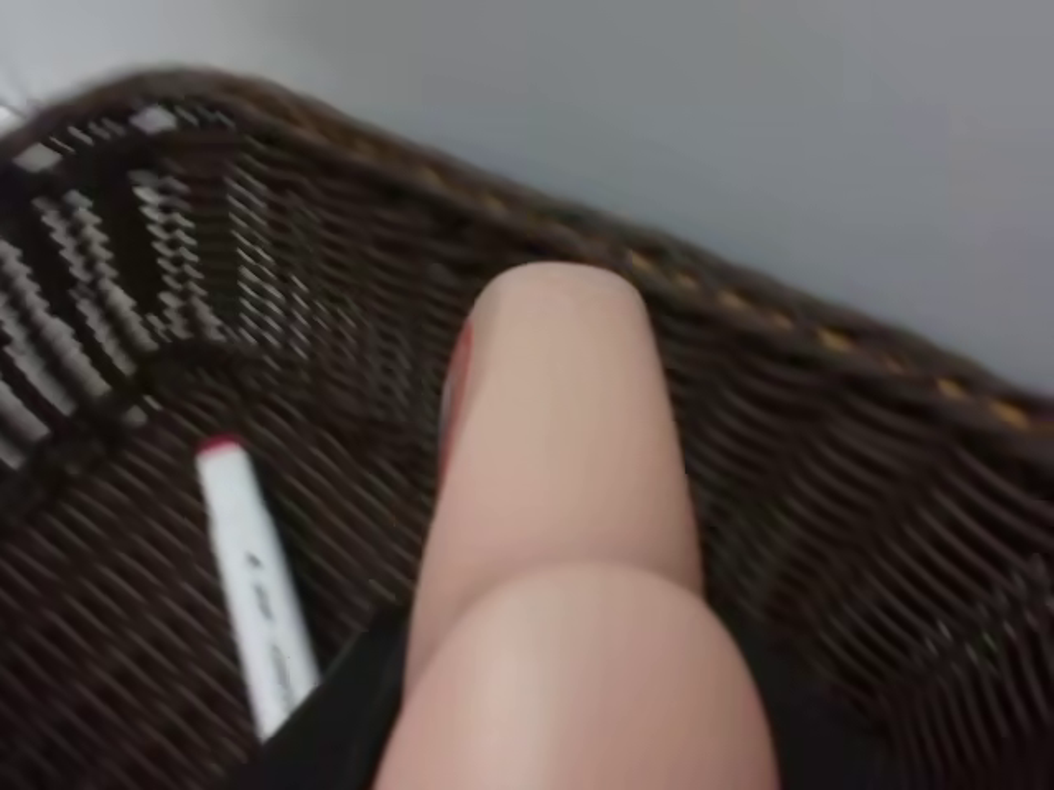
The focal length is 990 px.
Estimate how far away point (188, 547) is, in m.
0.27
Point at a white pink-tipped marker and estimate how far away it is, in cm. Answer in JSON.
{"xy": [254, 585], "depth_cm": 24.8}
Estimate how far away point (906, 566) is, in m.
0.21
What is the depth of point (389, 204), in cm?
24.3
